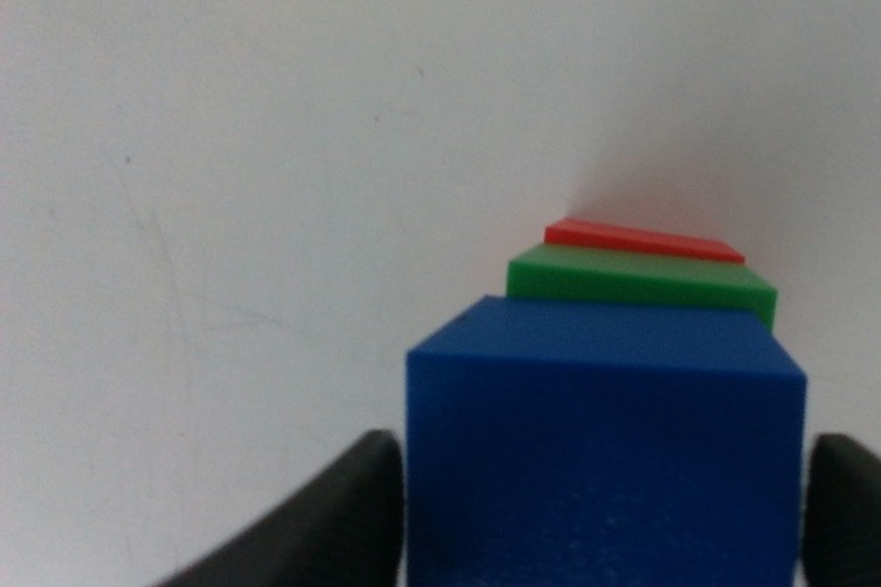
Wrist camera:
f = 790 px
<question>How much should the end effector move right or left, up or down, and forward or back to get to the blue cube at (x=603, y=442)? Roughly is fine.</question>
<answer>0 mm right / 15 mm up / 9 mm back.</answer>
<question>How much should the end effector move right or left, up or down, and forward or back to get to the green cube at (x=556, y=271)? Roughly is fine.</question>
<answer>6 mm left / 18 mm up / 50 mm forward.</answer>
